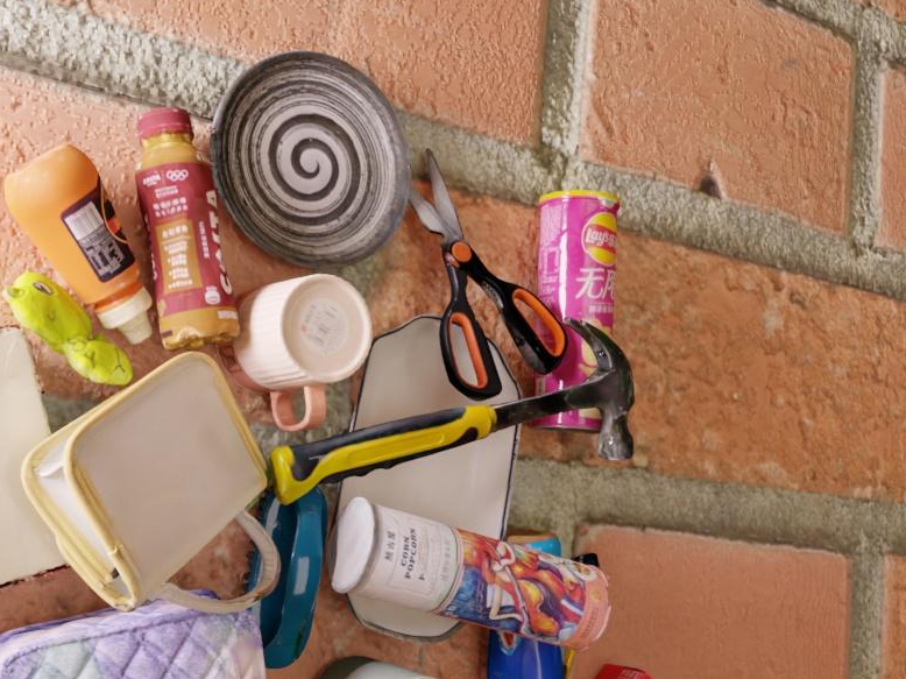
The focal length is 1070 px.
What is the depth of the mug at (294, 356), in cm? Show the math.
Edges: (362, 296), (274, 421)
Physical span across the line of sight ≈ 11.5 cm
Span in the image = √((362 − 274)² + (421 − 296)²) = 153 px
Depth = focal length × physical span ÷ span in the image = 1070 × 11.5 ÷ 153 = 80.4 cm
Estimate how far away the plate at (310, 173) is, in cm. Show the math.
Edges: (310, 51), (310, 267)
Physical span across the line of sight ≈ 17.5 cm
Span in the image = 267 − 51 = 216 px
Depth = focal length × physical span ÷ span in the image = 1070 × 17.5 ÷ 216 = 86.7 cm
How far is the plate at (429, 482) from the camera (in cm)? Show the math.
Edges: (435, 314), (390, 636)
Physical span across the line of sight ≈ 26.7 cm
Span in the image = √((435 − 390)² + (636 − 314)²) = 325 px
Depth = focal length × physical span ÷ span in the image = 1070 × 26.7 ÷ 325 = 87.9 cm
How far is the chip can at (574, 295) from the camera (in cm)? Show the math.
Edges: (579, 189), (572, 429)
Physical span across the line of sight ≈ 21.5 cm
Span in the image = √((579 − 572)² + (429 − 189)²) = 240 px
Depth = focal length × physical span ÷ span in the image = 1070 × 21.5 ÷ 240 = 95.9 cm
